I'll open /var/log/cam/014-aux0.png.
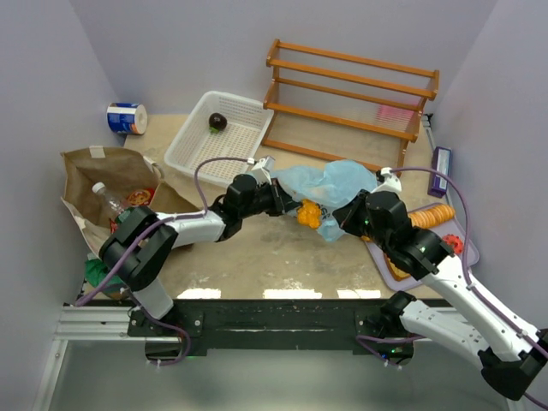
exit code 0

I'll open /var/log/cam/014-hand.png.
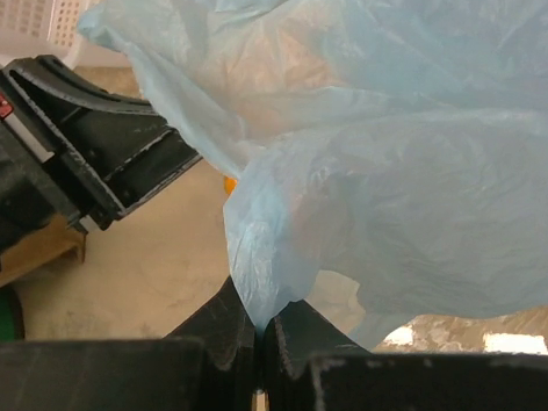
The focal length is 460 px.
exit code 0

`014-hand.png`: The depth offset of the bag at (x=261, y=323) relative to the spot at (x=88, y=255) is -44.4 cm.
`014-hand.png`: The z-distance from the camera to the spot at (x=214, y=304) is 10.0 cm.
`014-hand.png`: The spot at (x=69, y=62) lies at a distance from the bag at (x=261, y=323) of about 45.1 cm.
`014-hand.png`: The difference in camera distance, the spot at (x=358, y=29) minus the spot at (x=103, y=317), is -30.8 cm.
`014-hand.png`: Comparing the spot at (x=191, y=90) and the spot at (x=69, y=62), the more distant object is the spot at (x=69, y=62).
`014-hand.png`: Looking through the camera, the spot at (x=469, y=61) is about 20.2 cm away.
